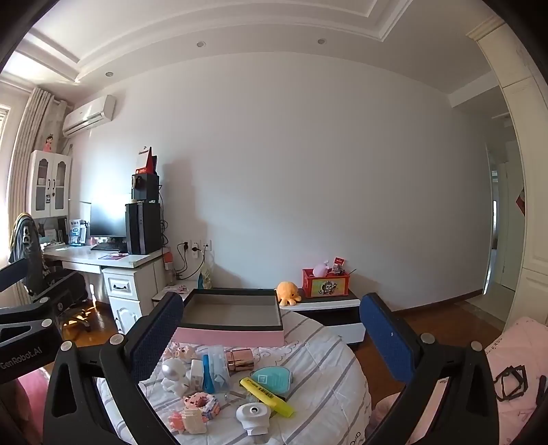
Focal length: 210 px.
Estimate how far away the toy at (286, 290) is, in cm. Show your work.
Actual size: about 16.6 cm
Edge pixels: (285, 281), (290, 305)
Apparent size = sqrt((290 - 285)^2 + (305 - 281)^2) = 25 px
Depth = focal length * actual size / apparent size = 210 * 16.6 / 25 = 139.4 cm
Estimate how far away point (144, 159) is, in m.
1.31
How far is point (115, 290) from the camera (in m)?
1.10
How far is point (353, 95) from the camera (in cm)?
154.5
